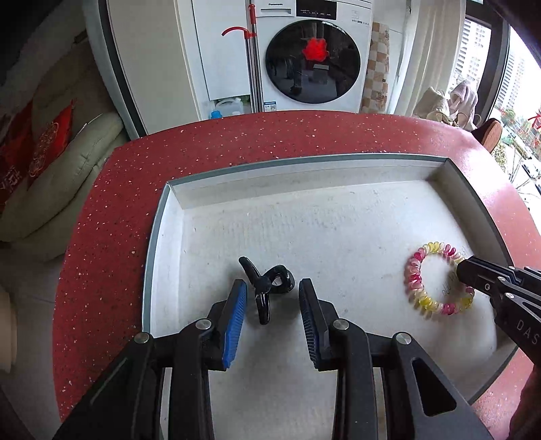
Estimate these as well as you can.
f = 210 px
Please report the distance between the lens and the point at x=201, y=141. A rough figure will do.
25 cm, roughly.

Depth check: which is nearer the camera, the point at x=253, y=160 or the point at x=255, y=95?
Should be the point at x=253, y=160.

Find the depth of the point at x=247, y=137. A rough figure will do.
It's about 24 cm away.

